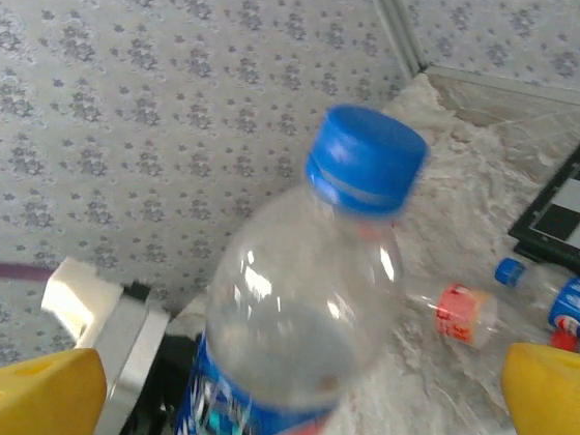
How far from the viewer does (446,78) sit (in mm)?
752

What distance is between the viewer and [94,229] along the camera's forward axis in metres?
0.68

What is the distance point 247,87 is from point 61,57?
0.28 meters

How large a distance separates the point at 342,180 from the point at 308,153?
2.410 ft

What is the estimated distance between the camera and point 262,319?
122 millimetres

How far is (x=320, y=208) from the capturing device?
11.2 centimetres

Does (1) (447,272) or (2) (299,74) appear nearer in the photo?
(1) (447,272)

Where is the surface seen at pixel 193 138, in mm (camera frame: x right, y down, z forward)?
(-166, -137, 699)

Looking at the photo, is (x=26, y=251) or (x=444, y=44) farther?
(x=444, y=44)

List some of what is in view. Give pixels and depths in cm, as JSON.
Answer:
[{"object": "blue label", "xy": [576, 311], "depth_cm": 37.2}, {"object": "bottle", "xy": [314, 306], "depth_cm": 11.5}, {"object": "red label", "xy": [472, 314], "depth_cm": 41.7}]

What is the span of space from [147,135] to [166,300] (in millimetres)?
337

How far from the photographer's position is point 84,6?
1.801ft

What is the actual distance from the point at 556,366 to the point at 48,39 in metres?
0.66

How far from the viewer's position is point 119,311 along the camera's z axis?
0.533 feet

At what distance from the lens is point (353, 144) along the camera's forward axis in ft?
0.32

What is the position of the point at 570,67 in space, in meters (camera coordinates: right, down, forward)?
(0.412, -0.220, 0.576)

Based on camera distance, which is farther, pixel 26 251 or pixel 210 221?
pixel 210 221

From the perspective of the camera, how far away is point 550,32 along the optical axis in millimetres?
558
